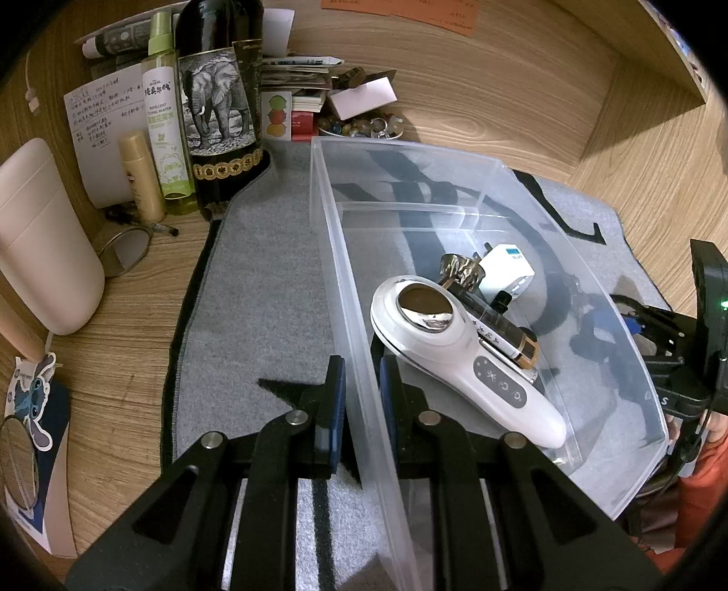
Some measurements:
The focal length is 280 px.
Distance of the spray bottle from the lens, in m?

0.162 m.

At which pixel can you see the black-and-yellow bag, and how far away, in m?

I'd need a view that shows the black-and-yellow bag, and this one doesn't.

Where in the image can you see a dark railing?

The camera can't see the dark railing from here.

What depth does the camera see the dark bottle @ (501, 330) at, in m?

0.151 m.

Any idea how far the wine bottle @ (219, 105) is from the spot at pixel (316, 307), in m?

0.164 m.

Point to a small tube, then give the depth in m.

(141, 175), 0.182 m

does the spot at pixel (255, 423) sit further than 0.3 m away from the lens
Reply YES or NO.

NO.

how far away is the spot at pixel (383, 436) from the camera in this shot
(in m)

0.068 m.

